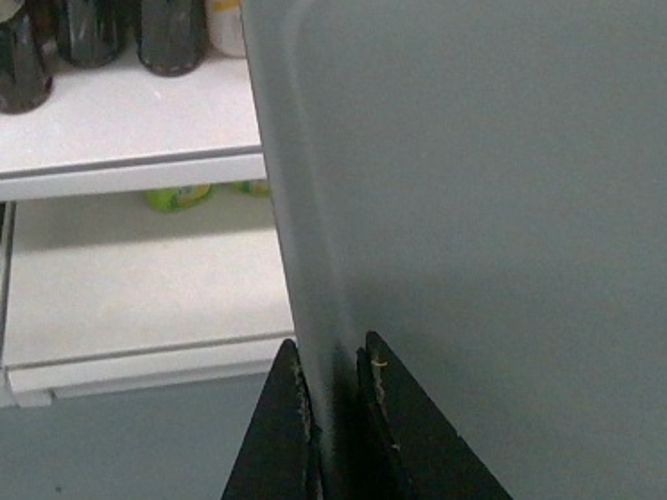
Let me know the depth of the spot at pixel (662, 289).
0.117 m
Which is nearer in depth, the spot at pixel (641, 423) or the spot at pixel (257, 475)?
the spot at pixel (257, 475)
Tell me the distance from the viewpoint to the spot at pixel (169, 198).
0.850 m
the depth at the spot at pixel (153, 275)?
0.837 m
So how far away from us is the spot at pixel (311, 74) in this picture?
0.131 m
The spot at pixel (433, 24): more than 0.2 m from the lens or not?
nope
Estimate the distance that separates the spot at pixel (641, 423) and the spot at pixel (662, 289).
0.023 m
